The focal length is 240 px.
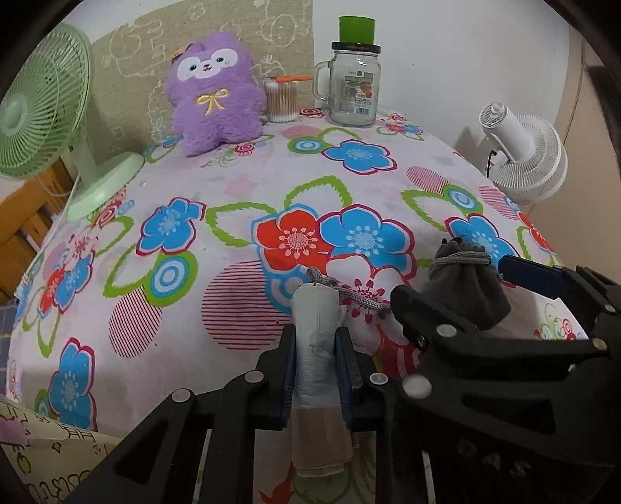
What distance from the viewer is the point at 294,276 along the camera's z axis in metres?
0.156

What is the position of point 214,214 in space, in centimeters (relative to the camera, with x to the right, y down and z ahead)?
(-8.8, -5.1, 19.7)

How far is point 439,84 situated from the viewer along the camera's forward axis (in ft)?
1.274

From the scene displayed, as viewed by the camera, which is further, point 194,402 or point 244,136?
point 244,136

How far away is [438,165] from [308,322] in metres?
0.267

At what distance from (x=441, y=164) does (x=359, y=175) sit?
0.420ft

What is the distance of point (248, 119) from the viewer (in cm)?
27.5

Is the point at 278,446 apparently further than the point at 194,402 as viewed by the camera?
Yes

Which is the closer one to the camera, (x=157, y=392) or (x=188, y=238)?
(x=157, y=392)

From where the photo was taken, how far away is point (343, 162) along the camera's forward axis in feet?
0.805

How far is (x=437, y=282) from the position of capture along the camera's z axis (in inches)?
4.73

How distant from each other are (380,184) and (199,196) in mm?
183

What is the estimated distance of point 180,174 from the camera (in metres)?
0.252

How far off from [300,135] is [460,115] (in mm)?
525

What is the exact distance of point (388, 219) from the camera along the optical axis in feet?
0.617

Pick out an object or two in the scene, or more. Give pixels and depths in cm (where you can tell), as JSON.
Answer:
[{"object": "tabletop", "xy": [241, 186], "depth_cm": 22.1}, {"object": "patterned box", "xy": [43, 446]}, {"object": "white roll", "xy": [315, 330], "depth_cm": 11.0}]

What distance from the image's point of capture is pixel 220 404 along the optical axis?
5.9 centimetres

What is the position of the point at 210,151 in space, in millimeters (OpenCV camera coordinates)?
(-144, -168, 284)
